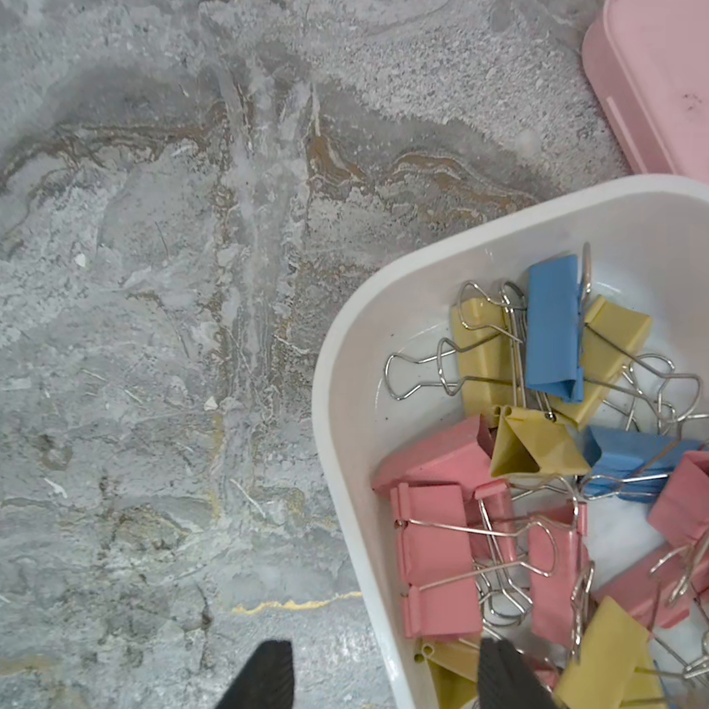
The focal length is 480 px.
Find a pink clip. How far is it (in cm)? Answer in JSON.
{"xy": [702, 486], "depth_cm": 18.1}
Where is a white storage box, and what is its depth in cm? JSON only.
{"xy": [688, 259], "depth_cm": 18.3}
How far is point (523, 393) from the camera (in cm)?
19.8
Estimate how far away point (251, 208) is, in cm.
22.0
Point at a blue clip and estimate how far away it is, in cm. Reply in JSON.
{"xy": [556, 285], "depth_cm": 19.4}
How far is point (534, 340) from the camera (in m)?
0.196
